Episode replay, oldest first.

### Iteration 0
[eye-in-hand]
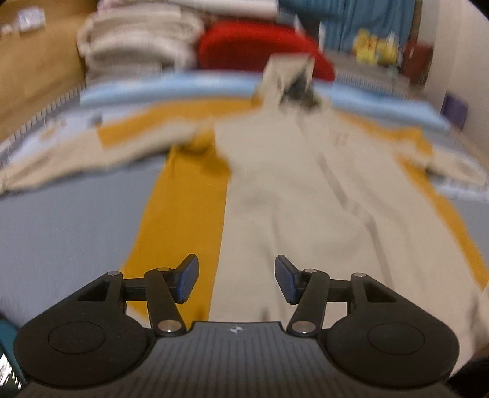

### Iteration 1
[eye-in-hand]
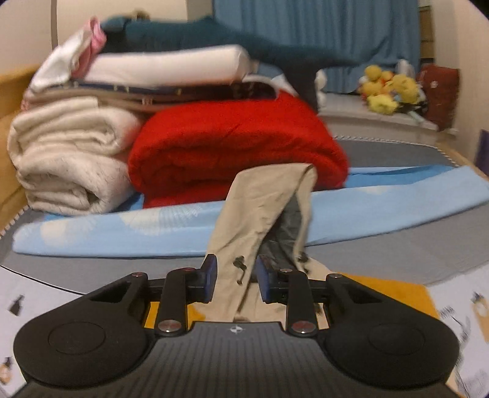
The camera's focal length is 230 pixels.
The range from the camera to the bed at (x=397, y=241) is 42.7 centimetres.
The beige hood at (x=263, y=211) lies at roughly 45.8 centimetres from the camera.
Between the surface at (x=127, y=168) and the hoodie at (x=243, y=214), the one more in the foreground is the hoodie at (x=243, y=214).
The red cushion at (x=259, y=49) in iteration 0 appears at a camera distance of 73.2 centimetres.
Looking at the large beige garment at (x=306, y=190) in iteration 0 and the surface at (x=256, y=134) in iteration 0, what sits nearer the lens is the large beige garment at (x=306, y=190) in iteration 0.
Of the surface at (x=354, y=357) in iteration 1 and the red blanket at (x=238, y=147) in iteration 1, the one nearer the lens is the surface at (x=354, y=357) in iteration 1.
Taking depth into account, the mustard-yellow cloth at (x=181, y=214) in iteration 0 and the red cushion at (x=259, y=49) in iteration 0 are 77.9 centimetres apart.
